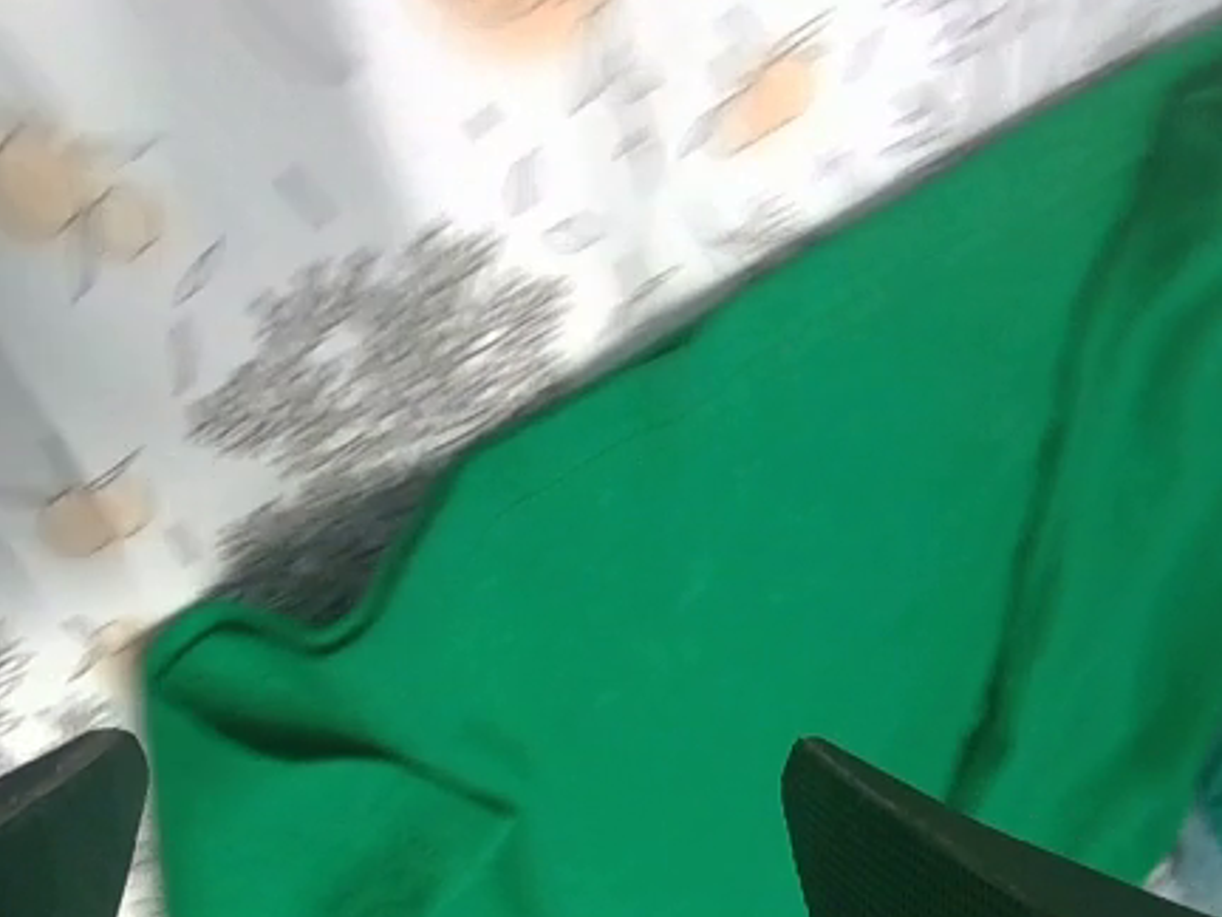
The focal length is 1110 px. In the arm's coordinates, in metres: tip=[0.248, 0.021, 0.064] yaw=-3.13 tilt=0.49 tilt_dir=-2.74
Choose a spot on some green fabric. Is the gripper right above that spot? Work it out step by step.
Green fabric: at (949, 508)
Where the gripper would land: (329, 565)
Offset right in the picture ≈ 0.139 m
Offset up in the picture ≈ -0.025 m (as if seen from straight overhead; perspective puts the point's pixel above the landing spot)
Picture right, in the arm's axes = (cos(yaw), sin(yaw)) = (cos(-3.13), sin(-3.13)) = (-1.000, -0.012)
Picture up, in the arm's axes = (-sin(yaw), cos(yaw)) = (0.012, -1.000)
Move = offset right × picture right + offset up × picture up = 0.139 × (-1.000, -0.012) + (-0.025) × (0.012, -1.000) = (-0.139, 0.023) m
New position = tip + move = (0.248, 0.021) + (-0.139, 0.023) = (0.109, 0.044) m
Length of the move = √((-0.139)² + 0.023²) = 0.141 m
Lined up (within 0.02 m)? 0.141 ≥ 0.02, so no
